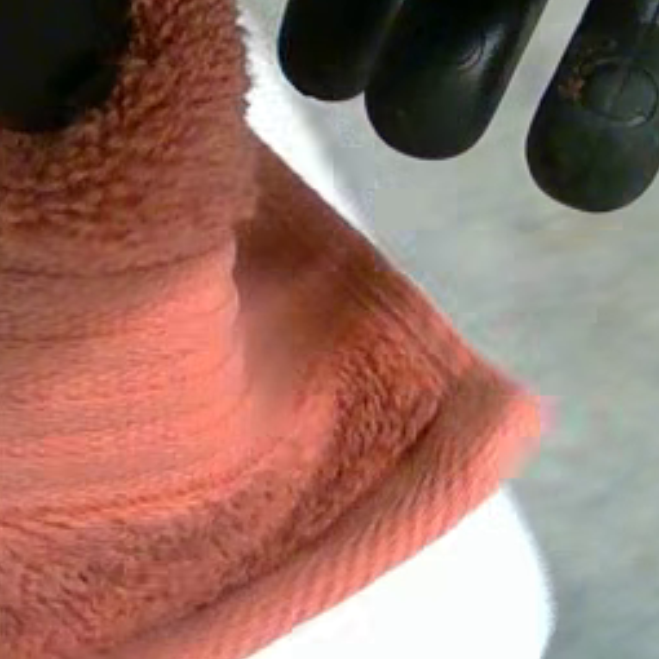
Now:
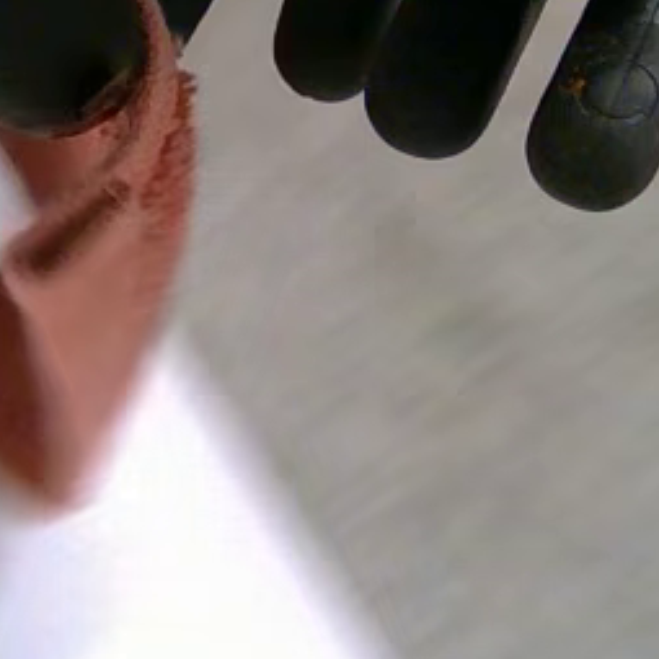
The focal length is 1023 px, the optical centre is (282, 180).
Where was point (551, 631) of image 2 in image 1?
[622, 435]
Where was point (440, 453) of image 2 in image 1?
[543, 276]
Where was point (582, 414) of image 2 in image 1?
out of view
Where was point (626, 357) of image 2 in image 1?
out of view
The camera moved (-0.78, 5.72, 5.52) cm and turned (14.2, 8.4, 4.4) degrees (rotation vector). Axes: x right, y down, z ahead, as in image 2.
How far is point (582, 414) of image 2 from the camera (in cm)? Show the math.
Same point in image 1: out of view, so can't triangulate
Estimated depth ≈ 56.3 cm
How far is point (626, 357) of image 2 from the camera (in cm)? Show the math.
Same point in image 1: out of view, so can't triangulate
Estimated depth ≈ 55.6 cm
